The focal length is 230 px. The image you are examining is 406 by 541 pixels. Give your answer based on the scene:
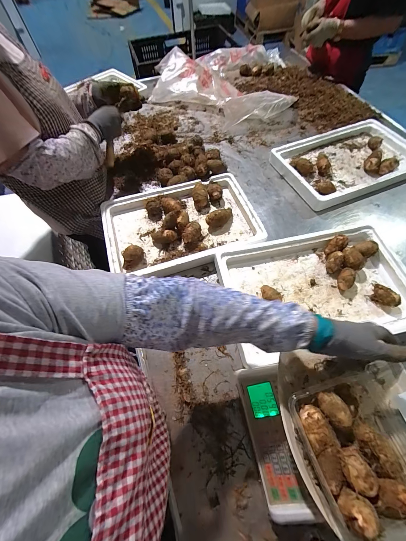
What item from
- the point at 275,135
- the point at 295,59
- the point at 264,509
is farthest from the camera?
the point at 295,59

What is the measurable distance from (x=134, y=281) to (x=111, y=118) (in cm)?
68.4

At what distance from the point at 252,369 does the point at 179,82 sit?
127.2cm

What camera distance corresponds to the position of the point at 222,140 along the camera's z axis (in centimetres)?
96.3

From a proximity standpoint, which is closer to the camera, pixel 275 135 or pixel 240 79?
pixel 275 135

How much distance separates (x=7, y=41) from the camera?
2.082ft

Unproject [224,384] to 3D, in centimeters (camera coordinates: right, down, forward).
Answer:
(4.7, 25.2, 50.9)

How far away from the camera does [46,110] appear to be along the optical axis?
599mm

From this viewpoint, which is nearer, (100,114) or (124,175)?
(100,114)

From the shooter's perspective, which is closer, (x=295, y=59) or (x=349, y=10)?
(x=349, y=10)

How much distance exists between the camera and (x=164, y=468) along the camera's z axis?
0.914 ft

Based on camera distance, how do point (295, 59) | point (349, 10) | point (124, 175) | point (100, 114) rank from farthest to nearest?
1. point (295, 59)
2. point (349, 10)
3. point (124, 175)
4. point (100, 114)

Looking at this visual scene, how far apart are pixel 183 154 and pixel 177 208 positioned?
0.277 m

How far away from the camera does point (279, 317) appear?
13.28 inches

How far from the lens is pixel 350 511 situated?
10.96 inches

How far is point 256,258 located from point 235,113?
0.682m

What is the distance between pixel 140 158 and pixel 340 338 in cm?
89.4

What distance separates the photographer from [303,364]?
0.419 m

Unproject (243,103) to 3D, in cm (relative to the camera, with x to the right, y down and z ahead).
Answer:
(16.4, -67.6, 92.8)

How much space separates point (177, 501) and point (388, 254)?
0.738 meters

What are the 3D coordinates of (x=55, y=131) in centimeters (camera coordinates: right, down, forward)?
(-40.2, -38.0, 62.9)

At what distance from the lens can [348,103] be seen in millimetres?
1019

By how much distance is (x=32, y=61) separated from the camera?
0.664m
